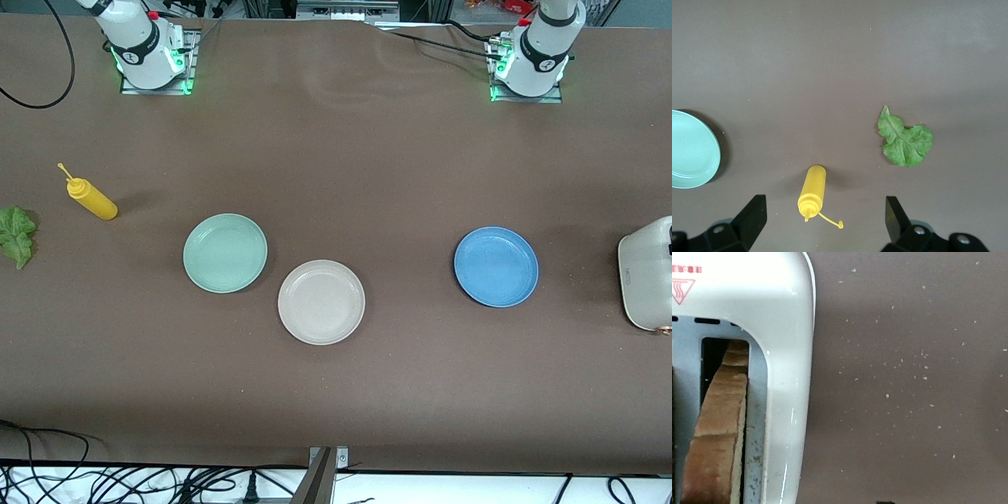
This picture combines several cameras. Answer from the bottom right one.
- Is the cream rounded toaster at (698, 269) out past 20 in from the camera? Answer yes or no.
- no
- the camera and the surface at (694, 443) less than 2.4 in apart? Answer yes or no.
- no
- Let me know the depth of the surface at (809, 263). (Unit: inches) Reply in plain English.
- From the viewpoint of this photo, the surface at (809, 263) is 12.6 in away.
- The surface at (728, 414) — depth? (Unit: inches) Reply in plain English.
- From the viewpoint of this photo, the surface at (728, 414) is 6.6 in away.
